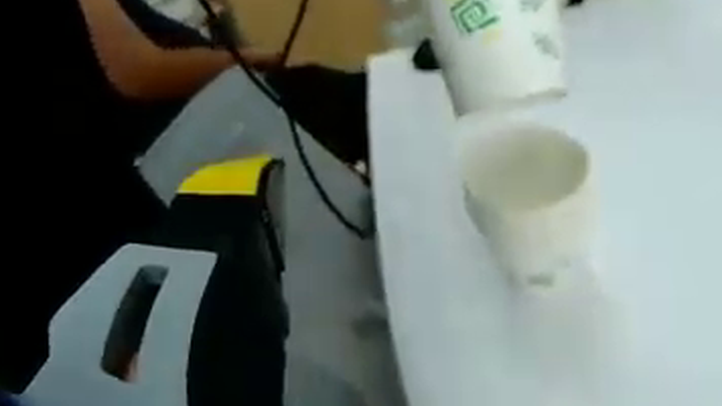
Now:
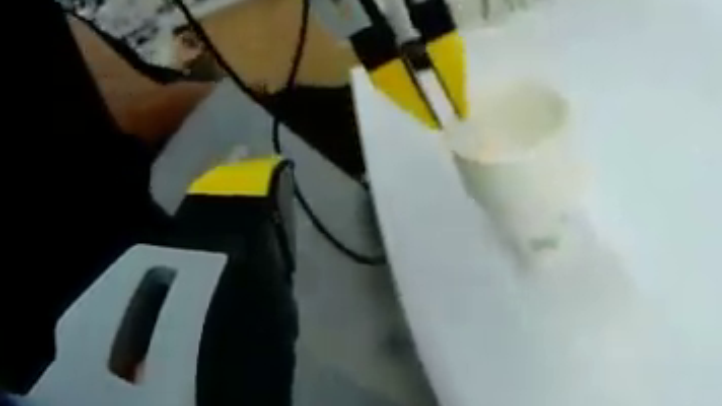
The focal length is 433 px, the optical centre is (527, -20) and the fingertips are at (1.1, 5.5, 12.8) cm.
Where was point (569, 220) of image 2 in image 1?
[569, 264]
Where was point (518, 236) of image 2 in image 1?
[515, 270]
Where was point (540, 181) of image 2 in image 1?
[545, 225]
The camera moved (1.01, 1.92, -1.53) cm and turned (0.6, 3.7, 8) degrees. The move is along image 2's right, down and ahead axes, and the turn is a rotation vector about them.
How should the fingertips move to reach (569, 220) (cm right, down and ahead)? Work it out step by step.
In image 1: (569, 264)
Lens distortion: too large to triangulate
Depth ≈ 28.8 cm
Right of the camera ≈ 3.1 cm
Down from the camera ≈ 18.1 cm
Offset = (right, down, depth) - fingertips = (3.1, 18.1, 28.8) - (1.1, 5.5, 12.8) = (2.0, 12.6, 16.0) cm
Between the fingers? no
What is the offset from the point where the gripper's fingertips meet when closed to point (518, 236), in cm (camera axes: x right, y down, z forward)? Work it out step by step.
In image 1: (515, 270)
Lens distortion: too large to triangulate
Depth ≈ 23.6 cm
Right of the camera ≈ -0.6 cm
Down from the camera ≈ 16.0 cm
Offset = (right, down, depth) - fingertips = (-0.6, 16.0, 23.6) - (1.1, 5.5, 12.8) = (-1.7, 10.5, 10.8) cm
Between the fingers? no
